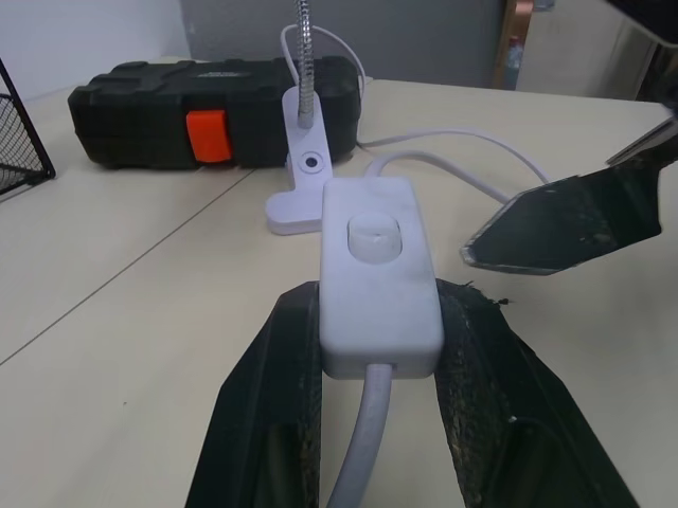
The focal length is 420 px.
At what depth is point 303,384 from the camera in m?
0.07

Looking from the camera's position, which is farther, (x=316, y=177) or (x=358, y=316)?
(x=316, y=177)

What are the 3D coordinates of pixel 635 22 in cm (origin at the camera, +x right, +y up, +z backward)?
(9.1, 7.2, -12.7)

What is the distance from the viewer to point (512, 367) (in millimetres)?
64

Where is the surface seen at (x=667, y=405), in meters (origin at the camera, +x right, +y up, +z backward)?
(0.137, -0.063, -0.172)

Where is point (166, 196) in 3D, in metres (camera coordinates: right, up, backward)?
(-0.138, 0.048, -0.335)

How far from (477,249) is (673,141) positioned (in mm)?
70

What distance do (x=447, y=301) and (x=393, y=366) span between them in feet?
0.05

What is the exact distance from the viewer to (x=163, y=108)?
341mm

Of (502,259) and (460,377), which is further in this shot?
(502,259)

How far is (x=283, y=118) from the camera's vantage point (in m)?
0.34

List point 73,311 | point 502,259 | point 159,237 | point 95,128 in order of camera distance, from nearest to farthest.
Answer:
point 502,259, point 73,311, point 159,237, point 95,128

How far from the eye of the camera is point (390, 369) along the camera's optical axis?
0.258ft

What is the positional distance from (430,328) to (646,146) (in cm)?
11.1

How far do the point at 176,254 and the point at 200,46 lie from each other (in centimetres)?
70.7

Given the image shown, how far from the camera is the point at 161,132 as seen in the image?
353mm

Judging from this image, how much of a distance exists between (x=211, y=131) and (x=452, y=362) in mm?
325

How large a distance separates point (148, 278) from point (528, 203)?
0.705 feet

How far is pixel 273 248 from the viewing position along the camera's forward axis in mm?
276

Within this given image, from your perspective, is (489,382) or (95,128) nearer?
(489,382)

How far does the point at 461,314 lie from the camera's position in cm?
7.5

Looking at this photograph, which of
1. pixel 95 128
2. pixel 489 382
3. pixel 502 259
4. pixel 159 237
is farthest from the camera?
pixel 95 128

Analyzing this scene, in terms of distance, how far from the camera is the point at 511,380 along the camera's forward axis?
2.47 inches
